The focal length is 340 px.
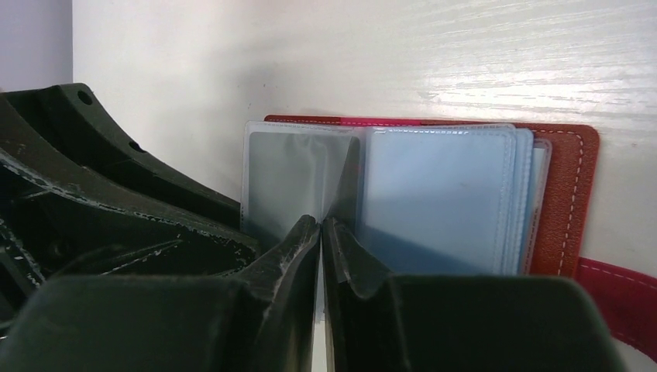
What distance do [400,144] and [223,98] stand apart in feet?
0.497

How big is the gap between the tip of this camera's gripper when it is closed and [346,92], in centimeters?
6.7

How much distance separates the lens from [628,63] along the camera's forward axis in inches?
3.81

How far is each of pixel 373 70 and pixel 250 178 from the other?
78 mm

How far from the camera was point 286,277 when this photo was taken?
7.9cm

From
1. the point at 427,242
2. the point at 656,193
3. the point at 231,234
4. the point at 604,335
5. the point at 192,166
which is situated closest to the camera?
the point at 604,335

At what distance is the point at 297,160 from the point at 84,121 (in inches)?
3.95

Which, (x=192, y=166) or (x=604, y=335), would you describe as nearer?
(x=604, y=335)

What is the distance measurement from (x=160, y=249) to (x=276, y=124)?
0.076m

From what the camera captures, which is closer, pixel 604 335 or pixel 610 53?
pixel 604 335

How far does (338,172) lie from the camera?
147 millimetres

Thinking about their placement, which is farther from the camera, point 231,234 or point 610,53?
point 231,234

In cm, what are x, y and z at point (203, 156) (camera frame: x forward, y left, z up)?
(25.8, 9.5, 2.2)

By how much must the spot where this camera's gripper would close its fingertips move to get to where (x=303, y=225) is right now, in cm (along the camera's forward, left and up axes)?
(-2.1, 0.6, 0.2)

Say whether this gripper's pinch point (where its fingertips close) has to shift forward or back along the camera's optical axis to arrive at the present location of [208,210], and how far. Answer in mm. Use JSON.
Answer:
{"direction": "forward", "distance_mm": 19}

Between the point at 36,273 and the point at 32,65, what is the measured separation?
553mm

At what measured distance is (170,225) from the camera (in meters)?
0.140

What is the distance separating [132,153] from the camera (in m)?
0.163

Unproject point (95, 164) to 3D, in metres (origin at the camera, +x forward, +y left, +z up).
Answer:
(0.156, 0.108, 0.009)

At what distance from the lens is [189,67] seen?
26.7 cm

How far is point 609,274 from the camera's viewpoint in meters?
0.100

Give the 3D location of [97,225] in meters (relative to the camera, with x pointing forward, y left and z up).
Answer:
(0.132, 0.091, -0.017)

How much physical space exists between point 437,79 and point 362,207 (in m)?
0.061

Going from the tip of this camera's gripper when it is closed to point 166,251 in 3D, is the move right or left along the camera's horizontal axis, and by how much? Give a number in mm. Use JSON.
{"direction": "left", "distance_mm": 66}

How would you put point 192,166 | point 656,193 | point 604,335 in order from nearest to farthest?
point 604,335 → point 656,193 → point 192,166

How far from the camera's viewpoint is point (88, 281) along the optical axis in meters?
0.034

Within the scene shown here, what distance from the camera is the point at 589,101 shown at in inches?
4.05
